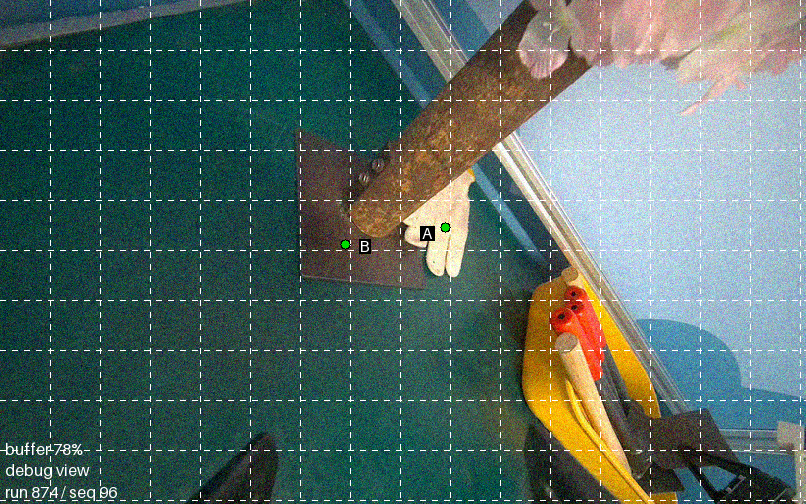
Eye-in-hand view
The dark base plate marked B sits 0.187 m from the gripper's fingertips.
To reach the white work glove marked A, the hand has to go right.
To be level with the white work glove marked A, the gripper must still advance 0.288 m.
